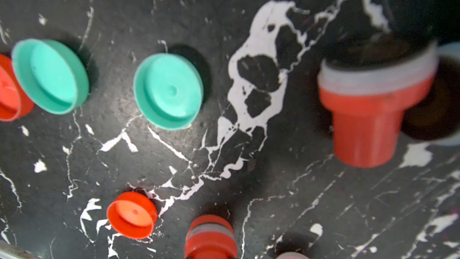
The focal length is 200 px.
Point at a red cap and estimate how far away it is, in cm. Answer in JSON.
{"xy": [133, 215], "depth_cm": 11.6}
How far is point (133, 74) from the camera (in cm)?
8.2
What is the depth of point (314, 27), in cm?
6.7
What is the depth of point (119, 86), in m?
0.085
